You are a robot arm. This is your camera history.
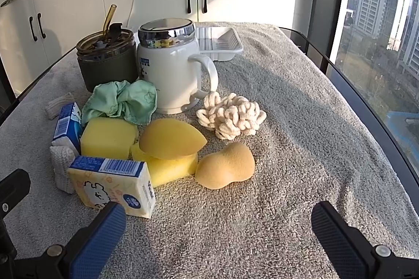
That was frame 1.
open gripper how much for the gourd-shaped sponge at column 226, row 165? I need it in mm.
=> 33 mm.
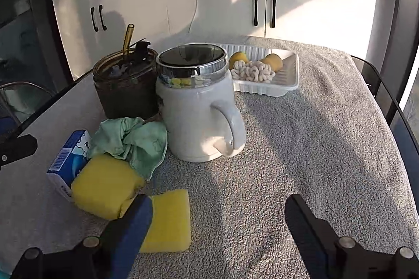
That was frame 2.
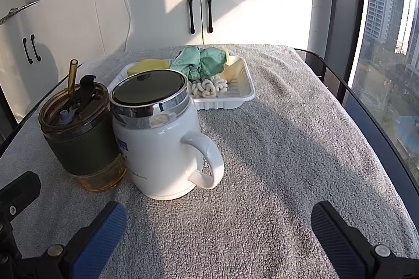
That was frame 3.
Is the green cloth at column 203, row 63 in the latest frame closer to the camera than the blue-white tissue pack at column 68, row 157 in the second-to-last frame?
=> No.
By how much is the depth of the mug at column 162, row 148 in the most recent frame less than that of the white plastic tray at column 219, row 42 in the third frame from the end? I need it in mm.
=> 350 mm.
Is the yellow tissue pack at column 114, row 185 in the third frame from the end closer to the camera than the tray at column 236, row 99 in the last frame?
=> Yes.
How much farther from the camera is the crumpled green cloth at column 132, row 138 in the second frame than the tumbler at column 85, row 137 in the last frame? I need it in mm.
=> 30 mm.
